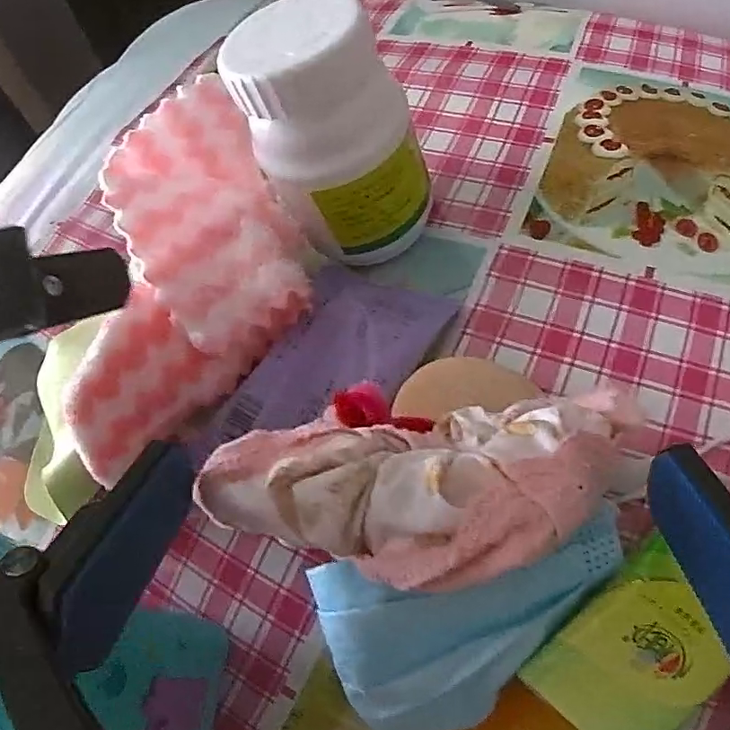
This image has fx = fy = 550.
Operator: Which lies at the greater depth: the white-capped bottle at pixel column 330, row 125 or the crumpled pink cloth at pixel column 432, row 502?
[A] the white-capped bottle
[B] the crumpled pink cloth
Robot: [A]
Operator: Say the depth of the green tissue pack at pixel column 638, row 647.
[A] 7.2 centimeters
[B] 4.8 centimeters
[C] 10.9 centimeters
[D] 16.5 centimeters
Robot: [C]
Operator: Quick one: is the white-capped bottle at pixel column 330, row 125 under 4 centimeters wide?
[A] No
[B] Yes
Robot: [A]
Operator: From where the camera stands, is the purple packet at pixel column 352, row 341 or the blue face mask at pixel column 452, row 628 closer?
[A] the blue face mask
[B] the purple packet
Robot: [A]
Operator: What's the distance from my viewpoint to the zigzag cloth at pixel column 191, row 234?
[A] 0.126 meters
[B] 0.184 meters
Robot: [B]
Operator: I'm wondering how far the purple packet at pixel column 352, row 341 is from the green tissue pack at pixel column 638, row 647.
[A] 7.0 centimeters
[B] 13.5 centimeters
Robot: [B]
